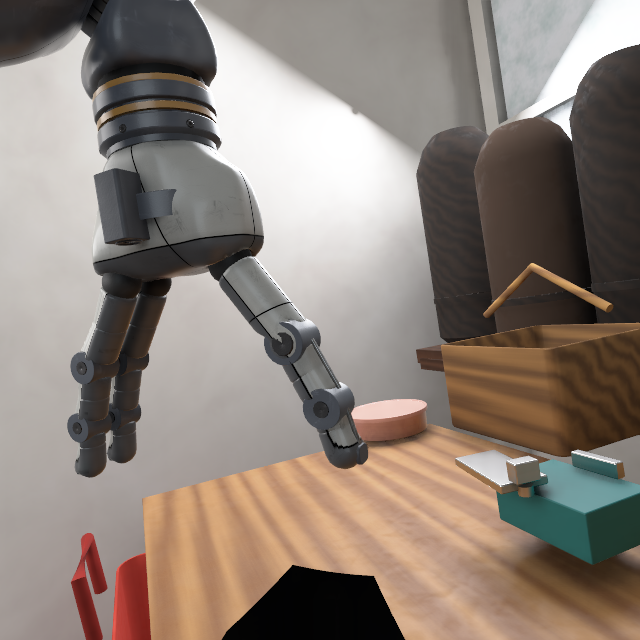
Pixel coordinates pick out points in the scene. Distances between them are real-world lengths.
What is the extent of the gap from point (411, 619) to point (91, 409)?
1.260 feet

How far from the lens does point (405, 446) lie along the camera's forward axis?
104.8 centimetres

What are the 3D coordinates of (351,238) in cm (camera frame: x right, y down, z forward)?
(11.4, -29.5, 186.7)

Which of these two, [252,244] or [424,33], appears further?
[424,33]

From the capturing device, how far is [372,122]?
1.91m

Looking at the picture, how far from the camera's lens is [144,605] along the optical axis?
138.9 cm

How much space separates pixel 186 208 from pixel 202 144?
40 millimetres

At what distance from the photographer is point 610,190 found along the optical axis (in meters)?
1.10

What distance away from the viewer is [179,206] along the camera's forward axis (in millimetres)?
232

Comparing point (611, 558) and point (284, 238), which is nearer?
point (611, 558)

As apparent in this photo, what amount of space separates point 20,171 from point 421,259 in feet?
4.45

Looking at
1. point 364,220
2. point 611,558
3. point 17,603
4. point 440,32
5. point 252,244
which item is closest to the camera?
point 252,244

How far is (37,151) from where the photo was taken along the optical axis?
5.007 ft

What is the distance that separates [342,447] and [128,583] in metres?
1.40

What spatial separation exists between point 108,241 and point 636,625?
511 mm

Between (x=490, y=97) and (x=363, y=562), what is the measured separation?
5.866 feet

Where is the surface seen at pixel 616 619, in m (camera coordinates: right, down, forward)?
(0.258, 0.260, 0.449)

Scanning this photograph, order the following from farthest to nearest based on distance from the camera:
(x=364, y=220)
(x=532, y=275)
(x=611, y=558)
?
(x=364, y=220), (x=532, y=275), (x=611, y=558)

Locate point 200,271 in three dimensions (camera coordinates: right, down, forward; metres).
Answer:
(-0.061, -0.025, 0.265)

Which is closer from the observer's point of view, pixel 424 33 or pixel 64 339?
pixel 64 339

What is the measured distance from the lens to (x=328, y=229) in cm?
183.7

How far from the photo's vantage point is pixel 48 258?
1.53 m

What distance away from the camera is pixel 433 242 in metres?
1.67
